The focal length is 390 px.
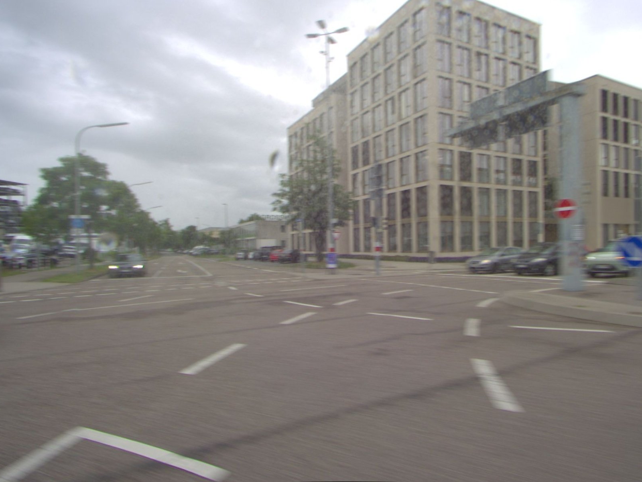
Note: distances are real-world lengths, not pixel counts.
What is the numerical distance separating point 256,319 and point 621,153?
6426 centimetres

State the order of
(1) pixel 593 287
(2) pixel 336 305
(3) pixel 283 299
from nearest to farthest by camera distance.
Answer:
(2) pixel 336 305 < (3) pixel 283 299 < (1) pixel 593 287

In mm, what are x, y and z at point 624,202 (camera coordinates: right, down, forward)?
(43552, -5335, 53929)

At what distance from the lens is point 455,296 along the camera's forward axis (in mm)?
10951

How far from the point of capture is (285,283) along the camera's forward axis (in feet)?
56.8

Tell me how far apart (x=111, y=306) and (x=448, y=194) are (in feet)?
116

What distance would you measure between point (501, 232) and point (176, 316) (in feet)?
136

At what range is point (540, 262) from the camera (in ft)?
57.9

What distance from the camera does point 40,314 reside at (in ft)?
31.7

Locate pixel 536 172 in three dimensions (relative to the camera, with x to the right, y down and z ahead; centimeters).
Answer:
(2571, -784, 4561)

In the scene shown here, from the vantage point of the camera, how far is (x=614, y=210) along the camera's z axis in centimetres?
5275

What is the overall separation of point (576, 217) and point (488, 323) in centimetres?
605

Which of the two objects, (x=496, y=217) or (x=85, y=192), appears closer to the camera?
(x=85, y=192)

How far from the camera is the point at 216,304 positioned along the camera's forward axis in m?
10.5

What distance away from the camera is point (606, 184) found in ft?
171

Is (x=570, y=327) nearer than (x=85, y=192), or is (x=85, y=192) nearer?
(x=570, y=327)

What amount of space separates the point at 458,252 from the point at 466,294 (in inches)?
1191

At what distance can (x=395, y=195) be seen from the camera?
4443 centimetres

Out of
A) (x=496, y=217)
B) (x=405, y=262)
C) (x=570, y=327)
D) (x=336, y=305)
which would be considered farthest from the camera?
(x=496, y=217)

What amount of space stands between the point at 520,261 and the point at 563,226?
45052mm

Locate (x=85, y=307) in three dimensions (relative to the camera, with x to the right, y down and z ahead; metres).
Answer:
(-6.22, 1.69, 10.81)

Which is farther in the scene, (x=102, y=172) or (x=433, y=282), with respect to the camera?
(x=102, y=172)

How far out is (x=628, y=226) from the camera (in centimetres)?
5415
